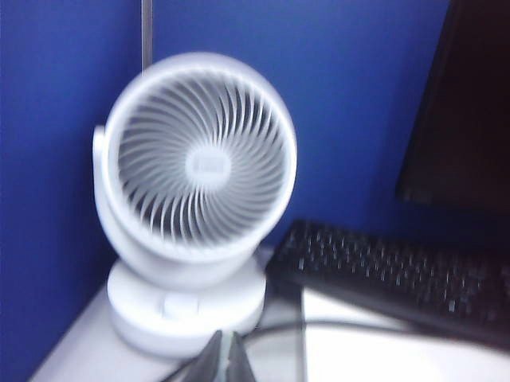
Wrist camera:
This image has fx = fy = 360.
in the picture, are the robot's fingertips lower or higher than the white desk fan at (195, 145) lower
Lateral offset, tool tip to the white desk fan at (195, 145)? left: 5.7cm
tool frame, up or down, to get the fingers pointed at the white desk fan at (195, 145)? down
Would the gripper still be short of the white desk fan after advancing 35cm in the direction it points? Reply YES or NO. NO
